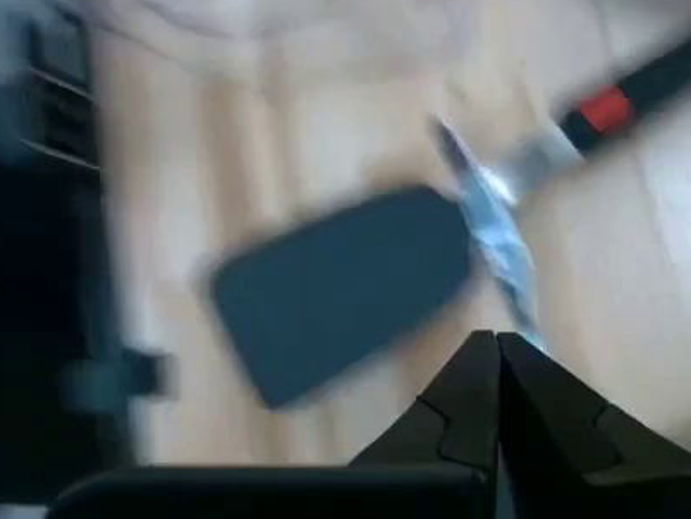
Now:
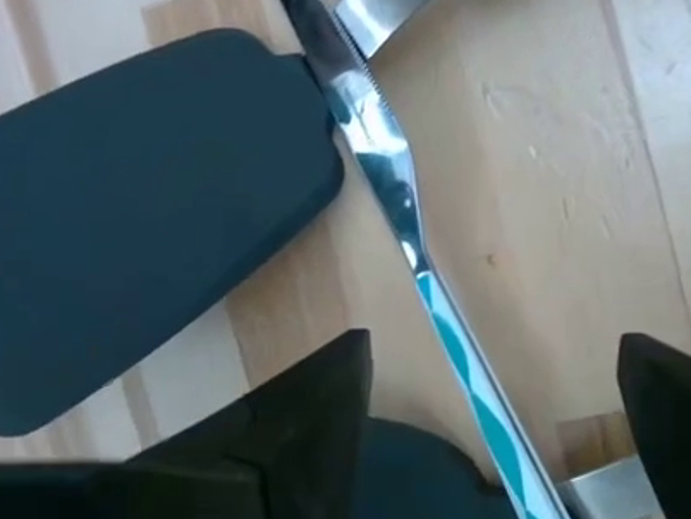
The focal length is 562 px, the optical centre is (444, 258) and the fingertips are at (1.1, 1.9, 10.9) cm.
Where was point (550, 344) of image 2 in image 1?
[608, 384]
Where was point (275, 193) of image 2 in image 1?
[435, 276]
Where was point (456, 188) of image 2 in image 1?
[548, 283]
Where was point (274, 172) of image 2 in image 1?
[435, 265]
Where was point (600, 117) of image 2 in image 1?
[639, 244]
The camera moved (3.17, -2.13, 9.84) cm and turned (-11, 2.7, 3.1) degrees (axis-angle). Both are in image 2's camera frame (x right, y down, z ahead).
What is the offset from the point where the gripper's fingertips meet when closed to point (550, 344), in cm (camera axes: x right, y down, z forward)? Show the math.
Same point in image 1: (608, 384)
Lens distortion: small
With the camera's turn undone = (608, 384) rotated by (11, -2.7, -3.1) degrees = (580, 265)
Disparity in y = 265 − 344 = -79 px
Pixels from centre = 265 − 258 = 7 px
Depth = (focal length × move down − pixels from centre × move ahead) ÷ disparity = (562 × (-2.13) − 7 × 9.84) ÷ (-79) = (-1197.06 − 68.88) ÷ (-79) = -1265.94 ÷ (-79) = 16.0 cm
Right of the camera = (x − centre x) × depth ÷ focal length = (550 − 444) × 16.0 ÷ 562 = 3.0 cm
Down from the camera = (y − centre y) × depth ÷ focal length = (344 − 258) × 16.0 ÷ 562 = 2.4 cm
From the fingertips = (right, down, depth) − fingertips = (3.0, 2.4, 16.0) − (1.1, 1.9, 10.9) = (1.9, 0.5, 5.1) cm
Between the fingers? no
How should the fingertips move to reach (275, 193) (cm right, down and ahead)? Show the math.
Same point in image 1: (435, 276)
Lens distortion: small
With the camera's turn undone = (435, 276) rotated by (11, -2.7, -3.1) degrees = (406, 168)
Disparity in x = 406 − 275 = 131 px
Pixels from centre = 406 − 444 = -38 px
Depth = (focal length × move right − pixels from centre × move ahead) ÷ disparity = (562 × 3.17 − (-38) × 9.84) ÷ 131 = (1781.54 − (-373.92)) ÷ 131 = 2155.46 ÷ 131 = 16.5 cm
Right of the camera = (x − centre x) × depth ÷ focal length = (275 − 444) × 16.5 ÷ 562 = -5.0 cm
Down from the camera = (y − centre y) × depth ÷ focal length = (193 − 258) × 16.5 ÷ 562 = -1.9 cm
From the fingertips = (right, down, depth) − fingertips = (-5.0, -1.9, 16.5) − (1.1, 1.9, 10.9) = (-6.1, -3.8, 5.6) cm
Between the fingers? no
